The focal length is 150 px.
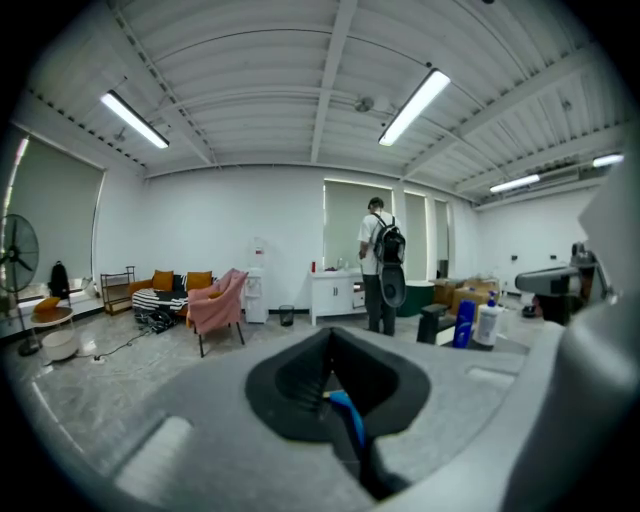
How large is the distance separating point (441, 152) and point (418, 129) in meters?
0.536

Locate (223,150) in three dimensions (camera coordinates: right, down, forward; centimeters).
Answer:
(-180.8, -181.6, 205.1)

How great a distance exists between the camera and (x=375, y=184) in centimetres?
293.6

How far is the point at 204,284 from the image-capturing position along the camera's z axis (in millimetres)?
2089

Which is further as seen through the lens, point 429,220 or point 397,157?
point 429,220

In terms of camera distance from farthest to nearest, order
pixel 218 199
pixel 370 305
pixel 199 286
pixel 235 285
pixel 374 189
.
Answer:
pixel 374 189 → pixel 218 199 → pixel 199 286 → pixel 370 305 → pixel 235 285

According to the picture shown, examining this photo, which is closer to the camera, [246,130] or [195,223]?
[246,130]

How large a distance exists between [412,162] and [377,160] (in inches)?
27.32

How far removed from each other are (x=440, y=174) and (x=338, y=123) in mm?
2589

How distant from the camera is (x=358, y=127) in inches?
69.26

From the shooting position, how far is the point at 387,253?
63.15 inches

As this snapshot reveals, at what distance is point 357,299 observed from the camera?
2.265 metres

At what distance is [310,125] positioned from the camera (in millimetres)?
1739

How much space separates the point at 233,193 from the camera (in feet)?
7.764

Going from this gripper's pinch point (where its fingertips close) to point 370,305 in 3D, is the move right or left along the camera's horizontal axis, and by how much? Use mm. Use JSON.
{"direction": "right", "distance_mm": 511}

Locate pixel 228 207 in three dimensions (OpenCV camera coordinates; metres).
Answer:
(-1.732, -0.815, 2.347)

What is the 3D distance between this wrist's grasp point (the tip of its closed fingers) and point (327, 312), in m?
2.219

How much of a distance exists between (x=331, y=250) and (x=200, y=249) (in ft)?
7.832

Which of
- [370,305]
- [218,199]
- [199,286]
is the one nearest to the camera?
[370,305]

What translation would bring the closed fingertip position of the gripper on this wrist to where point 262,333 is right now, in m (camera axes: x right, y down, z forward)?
(-0.869, 1.032, 1.704)

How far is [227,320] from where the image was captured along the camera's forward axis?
142.3cm

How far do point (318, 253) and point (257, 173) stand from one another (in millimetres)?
1870

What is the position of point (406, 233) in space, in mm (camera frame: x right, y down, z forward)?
(1740, -432, 3043)

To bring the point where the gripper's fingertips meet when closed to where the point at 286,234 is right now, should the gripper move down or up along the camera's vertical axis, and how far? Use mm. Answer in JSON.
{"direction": "up", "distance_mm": 381}

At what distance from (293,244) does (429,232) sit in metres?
3.135

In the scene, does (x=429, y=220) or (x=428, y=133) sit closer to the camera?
(x=428, y=133)

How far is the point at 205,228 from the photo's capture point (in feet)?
7.402
